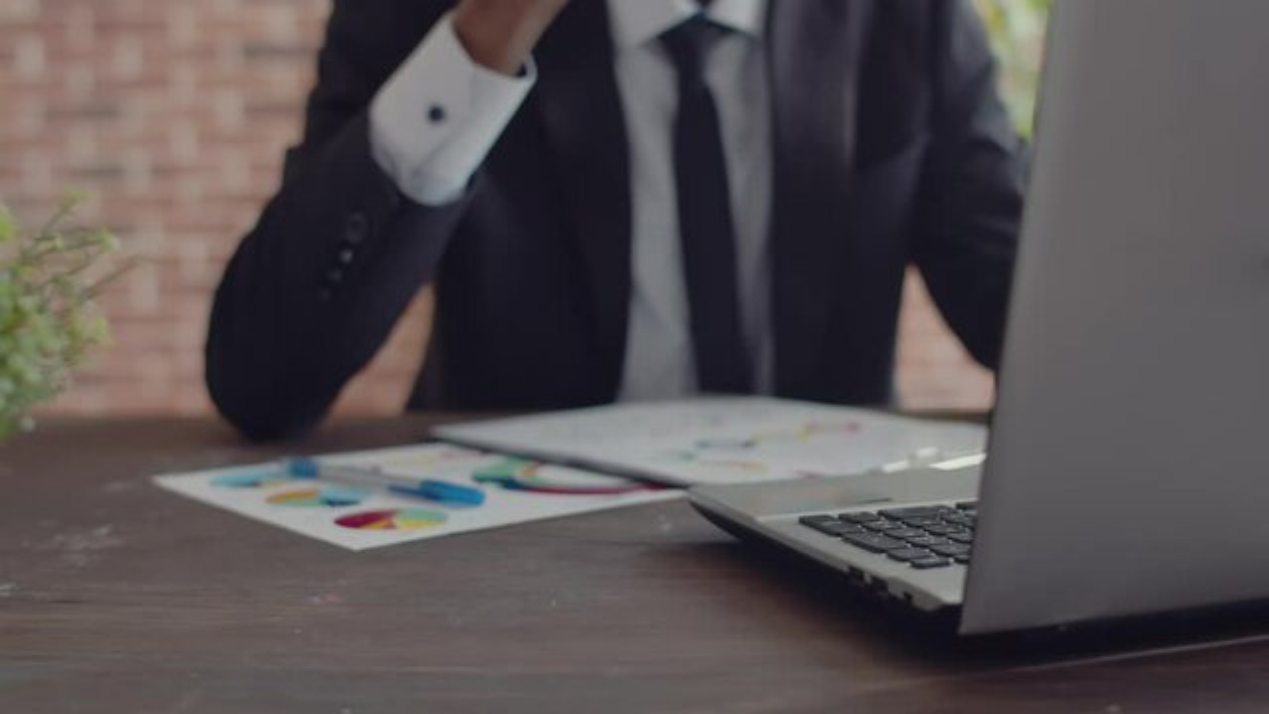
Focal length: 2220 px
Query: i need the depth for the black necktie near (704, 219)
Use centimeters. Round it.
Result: 155 centimeters
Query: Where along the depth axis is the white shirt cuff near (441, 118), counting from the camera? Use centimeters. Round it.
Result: 133 centimeters
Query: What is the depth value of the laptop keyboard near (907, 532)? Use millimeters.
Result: 874 millimeters
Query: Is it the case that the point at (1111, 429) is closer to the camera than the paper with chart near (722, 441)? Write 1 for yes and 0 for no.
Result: 1
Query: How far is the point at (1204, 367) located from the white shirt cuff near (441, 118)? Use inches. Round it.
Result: 26 inches
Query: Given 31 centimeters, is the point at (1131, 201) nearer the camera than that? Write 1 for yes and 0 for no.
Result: 0
